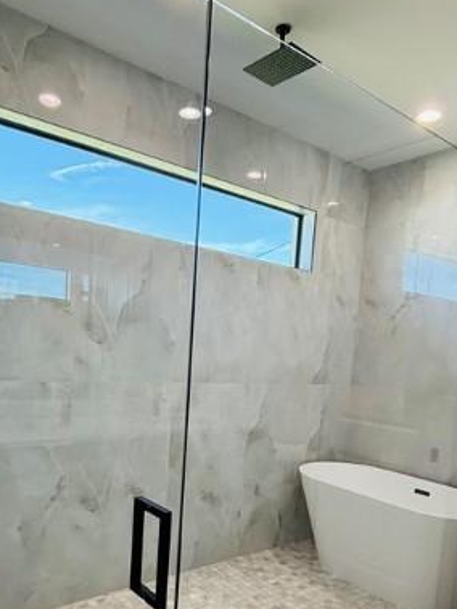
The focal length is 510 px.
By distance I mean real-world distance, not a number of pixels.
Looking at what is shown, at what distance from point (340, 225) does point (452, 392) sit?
4.16 ft

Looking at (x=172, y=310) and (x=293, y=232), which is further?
(x=293, y=232)

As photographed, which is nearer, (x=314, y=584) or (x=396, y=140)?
(x=314, y=584)

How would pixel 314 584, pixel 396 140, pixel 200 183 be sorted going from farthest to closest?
pixel 396 140
pixel 314 584
pixel 200 183

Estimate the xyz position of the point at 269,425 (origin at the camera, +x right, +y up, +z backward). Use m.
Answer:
(0.26, -0.77, -3.08)

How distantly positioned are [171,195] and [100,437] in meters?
1.27

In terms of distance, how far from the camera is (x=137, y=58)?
260 centimetres

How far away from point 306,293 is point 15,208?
179 centimetres

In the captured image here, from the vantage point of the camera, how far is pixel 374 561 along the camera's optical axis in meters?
2.52

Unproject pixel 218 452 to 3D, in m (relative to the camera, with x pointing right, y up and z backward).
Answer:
(-0.06, -0.89, -2.88)

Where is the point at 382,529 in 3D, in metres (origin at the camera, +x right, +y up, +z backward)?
(0.80, -1.19, -2.50)

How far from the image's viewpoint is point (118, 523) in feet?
7.91

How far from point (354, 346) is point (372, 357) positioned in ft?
0.46

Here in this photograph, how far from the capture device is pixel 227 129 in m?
2.99

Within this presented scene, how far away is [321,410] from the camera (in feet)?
10.8

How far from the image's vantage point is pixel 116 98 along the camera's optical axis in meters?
2.59

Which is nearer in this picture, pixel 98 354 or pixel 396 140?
pixel 98 354

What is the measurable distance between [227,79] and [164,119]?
361 mm

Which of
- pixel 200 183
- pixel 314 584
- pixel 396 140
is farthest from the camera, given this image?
pixel 396 140

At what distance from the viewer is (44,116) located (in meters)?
2.37

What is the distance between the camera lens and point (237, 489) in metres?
2.92

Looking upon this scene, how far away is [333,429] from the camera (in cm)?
328

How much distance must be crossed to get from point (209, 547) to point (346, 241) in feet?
6.95
